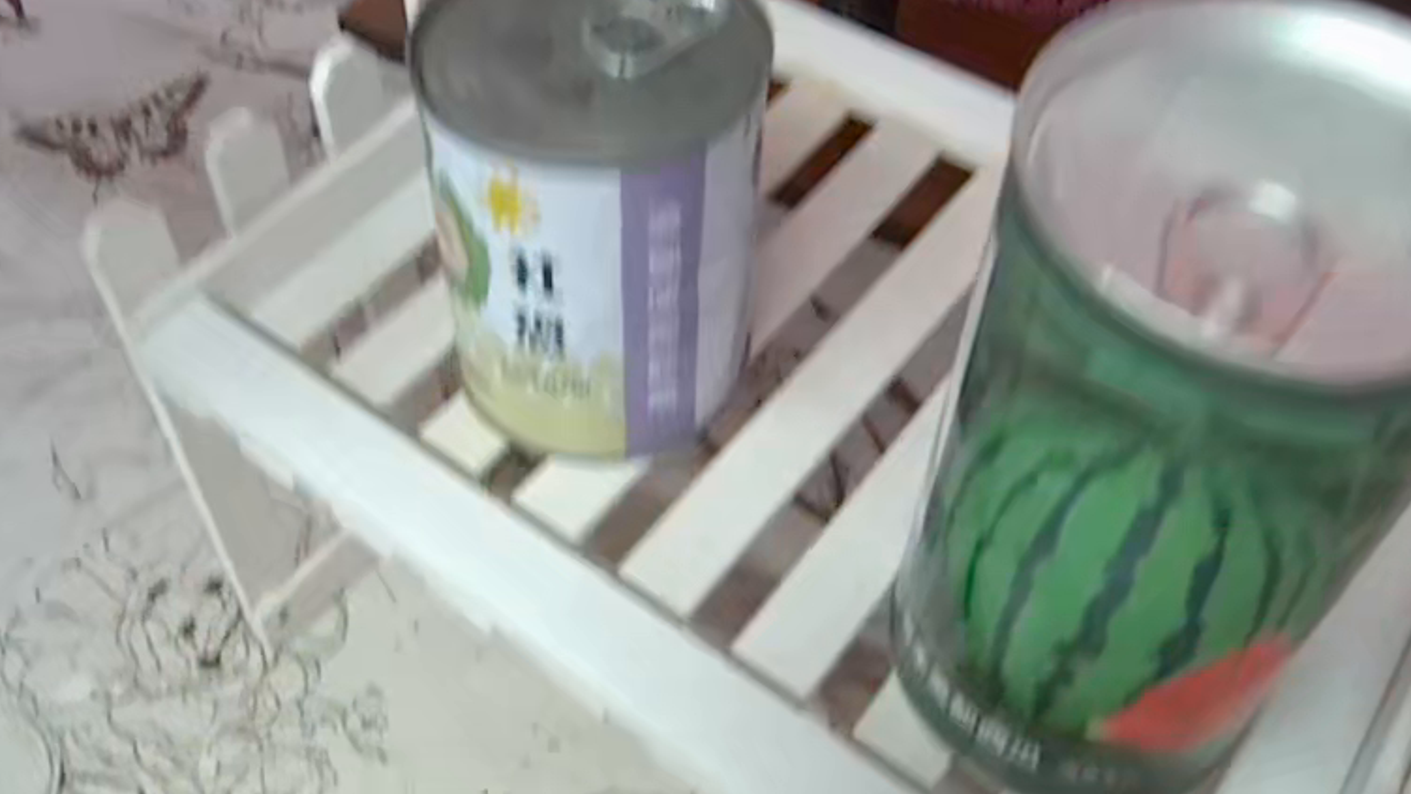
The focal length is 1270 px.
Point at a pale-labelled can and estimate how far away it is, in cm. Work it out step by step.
Location: (591, 53)
Endpoints: (436, 222), (755, 172)
Apparent span = sqrt((755 - 436)**2 + (222 - 172)**2) = 323 px
Actual span ~ 6.5 cm
Distance from the camera = focal length * actual span / apparent span = 1270 * 6.5 / 323 = 25.6 cm
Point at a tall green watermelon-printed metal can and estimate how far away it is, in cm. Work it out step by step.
Location: (1291, 209)
Endpoints: (997, 239), (1381, 531)
Apparent span = sqrt((1381 - 997)**2 + (531 - 239)**2) = 482 px
Actual span ~ 6.7 cm
Distance from the camera = focal length * actual span / apparent span = 1270 * 6.7 / 482 = 17.7 cm
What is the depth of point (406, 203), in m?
0.354
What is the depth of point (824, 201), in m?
0.354
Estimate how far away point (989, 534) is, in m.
0.210
